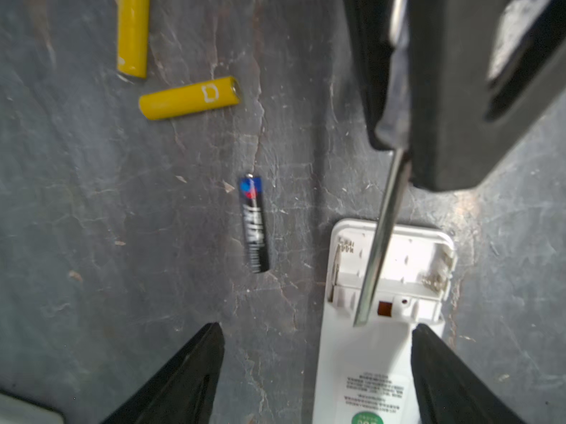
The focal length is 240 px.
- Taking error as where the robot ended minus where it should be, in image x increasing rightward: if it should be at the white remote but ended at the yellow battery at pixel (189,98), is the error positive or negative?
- Negative.
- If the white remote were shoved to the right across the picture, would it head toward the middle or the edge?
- The edge.
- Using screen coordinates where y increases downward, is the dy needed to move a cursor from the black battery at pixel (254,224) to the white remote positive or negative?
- Positive.
